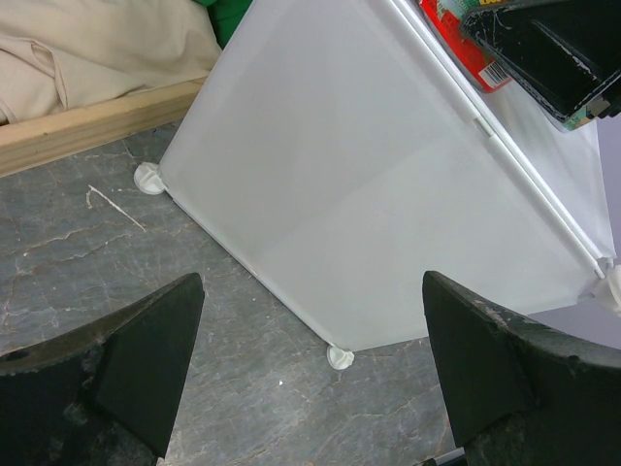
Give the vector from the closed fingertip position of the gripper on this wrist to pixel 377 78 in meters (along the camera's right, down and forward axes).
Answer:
(0.040, -0.114, 0.083)

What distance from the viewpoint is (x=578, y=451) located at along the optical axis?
0.060 m

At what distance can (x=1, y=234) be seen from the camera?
12.45 inches

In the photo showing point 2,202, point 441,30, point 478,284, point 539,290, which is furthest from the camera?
point 2,202

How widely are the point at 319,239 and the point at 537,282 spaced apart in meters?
0.178

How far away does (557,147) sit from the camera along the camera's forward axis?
0.306m

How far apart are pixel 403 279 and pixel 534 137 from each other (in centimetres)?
15.0

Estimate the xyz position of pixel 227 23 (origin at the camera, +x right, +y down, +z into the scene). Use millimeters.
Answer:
(-104, -244, 440)

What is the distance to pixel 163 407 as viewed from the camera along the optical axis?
11.4 cm

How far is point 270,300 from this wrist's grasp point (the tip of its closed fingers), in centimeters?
30.8

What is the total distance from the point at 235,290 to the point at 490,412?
0.364 metres

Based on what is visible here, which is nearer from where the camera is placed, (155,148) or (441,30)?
(441,30)

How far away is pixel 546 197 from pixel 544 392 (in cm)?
20.7

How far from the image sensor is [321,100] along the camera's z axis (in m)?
0.259

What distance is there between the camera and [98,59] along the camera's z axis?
36.5 cm

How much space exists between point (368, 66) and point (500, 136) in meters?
0.090

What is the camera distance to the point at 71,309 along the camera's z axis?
1.070 ft

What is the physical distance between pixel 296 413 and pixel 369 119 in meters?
0.323

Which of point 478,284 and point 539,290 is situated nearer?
point 539,290

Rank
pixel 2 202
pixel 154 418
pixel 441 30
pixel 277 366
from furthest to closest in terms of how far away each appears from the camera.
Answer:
1. pixel 277 366
2. pixel 2 202
3. pixel 441 30
4. pixel 154 418

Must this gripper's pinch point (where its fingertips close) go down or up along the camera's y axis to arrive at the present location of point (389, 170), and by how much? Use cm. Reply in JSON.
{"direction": "up", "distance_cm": 6.3}

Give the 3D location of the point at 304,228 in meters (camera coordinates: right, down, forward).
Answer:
(-0.011, -0.003, 0.349)

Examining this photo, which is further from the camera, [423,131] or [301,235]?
[301,235]

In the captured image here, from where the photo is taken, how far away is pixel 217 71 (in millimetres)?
283

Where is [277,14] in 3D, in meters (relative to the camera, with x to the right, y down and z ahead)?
(-0.025, -0.136, 0.234)

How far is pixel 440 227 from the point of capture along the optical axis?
0.282 meters

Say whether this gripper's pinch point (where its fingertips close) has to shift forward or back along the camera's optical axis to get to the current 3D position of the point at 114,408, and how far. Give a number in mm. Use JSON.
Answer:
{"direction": "back", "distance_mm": 61}
